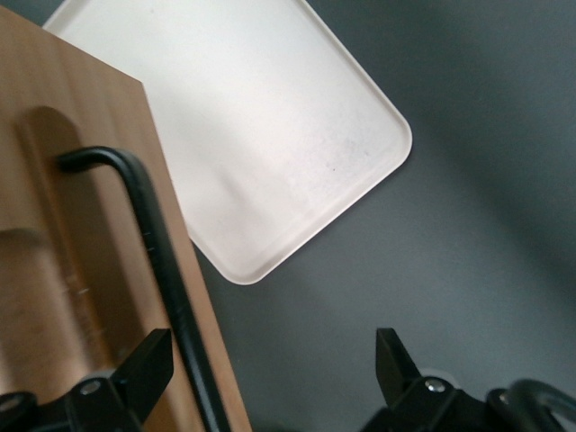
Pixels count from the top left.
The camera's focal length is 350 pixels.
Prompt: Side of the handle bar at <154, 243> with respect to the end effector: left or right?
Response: left

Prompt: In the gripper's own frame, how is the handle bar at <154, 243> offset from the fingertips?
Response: left 5.3 cm, then up 4.0 cm, then forward 0.8 cm

